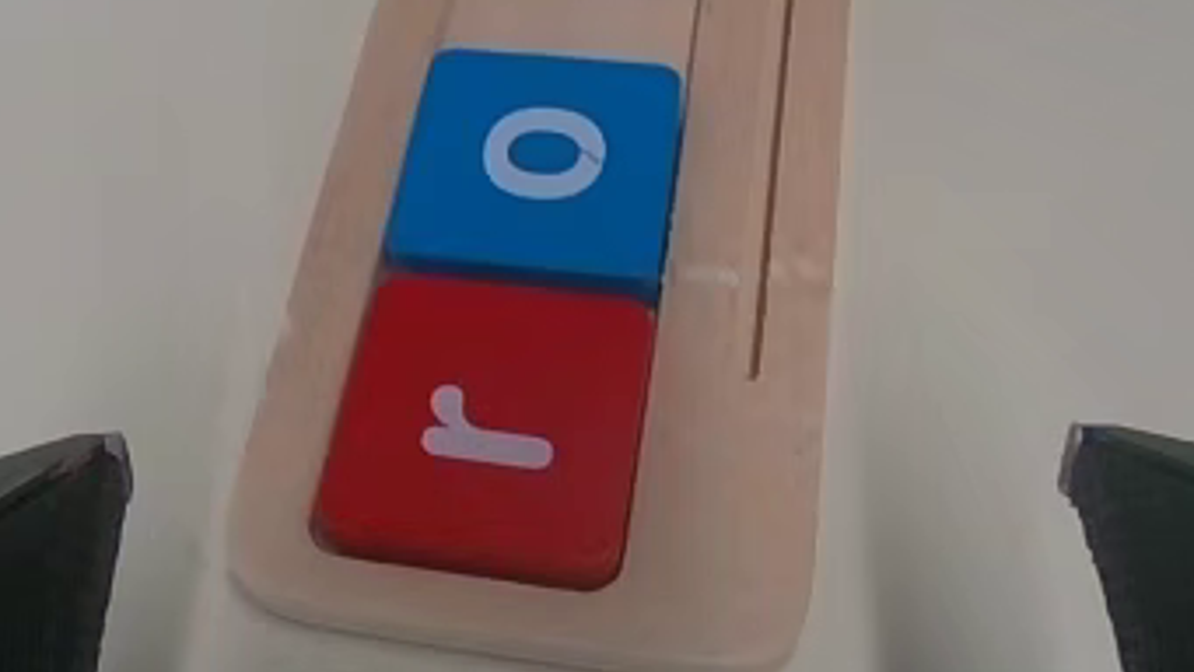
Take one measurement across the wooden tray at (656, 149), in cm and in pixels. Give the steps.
Real span ~ 5.4 cm
Edges: (340, 125), (839, 164)
Span in the image = sqrt((839 - 340)**2 + (164 - 125)**2) = 501 px
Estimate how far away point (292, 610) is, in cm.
12.5
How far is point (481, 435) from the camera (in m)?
0.12
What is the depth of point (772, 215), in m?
0.14
